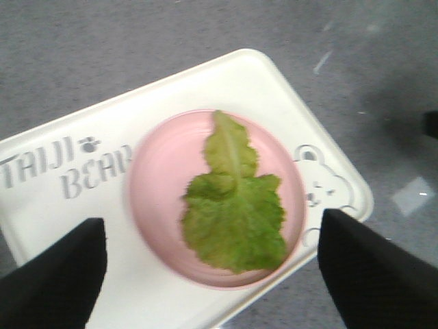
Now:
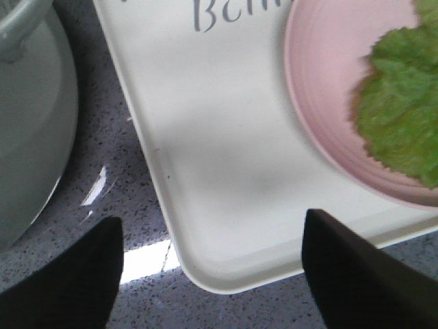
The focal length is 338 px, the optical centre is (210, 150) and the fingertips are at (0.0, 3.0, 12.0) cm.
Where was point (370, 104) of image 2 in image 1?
[190, 226]
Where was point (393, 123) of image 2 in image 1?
[207, 235]
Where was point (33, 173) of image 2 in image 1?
out of view
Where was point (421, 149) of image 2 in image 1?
[227, 248]
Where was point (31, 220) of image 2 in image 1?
out of view
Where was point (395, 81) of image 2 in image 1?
[200, 210]
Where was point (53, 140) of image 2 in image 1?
out of view
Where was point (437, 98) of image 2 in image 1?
[227, 214]
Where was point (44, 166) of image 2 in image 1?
out of view
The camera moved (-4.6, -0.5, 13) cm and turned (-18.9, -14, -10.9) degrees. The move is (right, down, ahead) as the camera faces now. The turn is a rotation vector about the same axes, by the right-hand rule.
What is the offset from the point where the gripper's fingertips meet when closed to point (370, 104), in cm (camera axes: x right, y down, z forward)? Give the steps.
In image 1: (190, 226)
Lens distortion: small
Without the rotation = (190, 226) rotated by (18.9, 14, 10.9) degrees = (270, 116)
Shift in x = 270 - 370 = -100 px
Pixels from centre = 270 - 210 = 60 px
Depth = (focal length * move right - pixels from centre * move ahead) / shift = (338 * (-4.6) - 60 * 13) / (-100) = (-1554.8 - 780) / (-100) = -2334.8 / (-100) = 23.3 cm
Right of the camera = (x - centre x) * depth / focal length = (370 - 210) * 23.3 / 338 = 11.0 cm
Down from the camera = (y - centre y) * depth / focal length = (104 - 150) * 23.3 / 338 = -3.2 cm
Offset = (right, down, depth) - fingertips = (11.0, -3.2, 23.3) - (0.0, 3.0, 12.0) = (11.0, -6.2, 11.3) cm
Between the fingers? no
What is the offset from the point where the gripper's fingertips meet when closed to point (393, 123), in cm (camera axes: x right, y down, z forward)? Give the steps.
In image 1: (207, 235)
Lens distortion: small
Without the rotation = (207, 235) rotated by (18.9, 14, 10.9) degrees = (285, 128)
Shift in x = 285 - 393 = -108 px
Pixels from centre = 285 - 210 = 75 px
Depth = (focal length * move right - pixels from centre * move ahead) / shift = (338 * (-4.6) - 75 * 13) / (-108) = (-1554.8 - 975) / (-108) = -2529.8 / (-108) = 23.4 cm
Right of the camera = (x - centre x) * depth / focal length = (393 - 210) * 23.4 / 338 = 12.7 cm
Down from the camera = (y - centre y) * depth / focal length = (123 - 150) * 23.4 / 338 = -1.9 cm
Offset = (right, down, depth) - fingertips = (12.7, -1.9, 23.4) - (0.0, 3.0, 12.0) = (12.7, -4.9, 11.4) cm
Between the fingers? no
